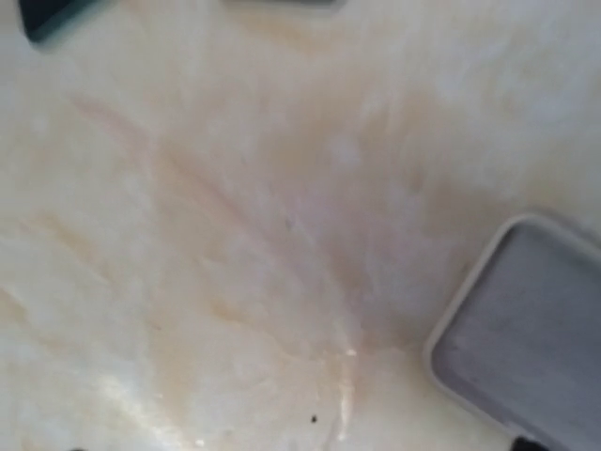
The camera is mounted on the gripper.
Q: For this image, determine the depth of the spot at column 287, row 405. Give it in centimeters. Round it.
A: 19 centimeters
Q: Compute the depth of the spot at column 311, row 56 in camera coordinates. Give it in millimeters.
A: 212 millimeters
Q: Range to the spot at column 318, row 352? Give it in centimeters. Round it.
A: 19 centimeters
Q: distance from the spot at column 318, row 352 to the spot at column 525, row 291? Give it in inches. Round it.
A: 3 inches
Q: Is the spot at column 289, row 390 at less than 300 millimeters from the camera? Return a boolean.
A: true
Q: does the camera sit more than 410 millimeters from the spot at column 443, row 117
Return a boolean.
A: false
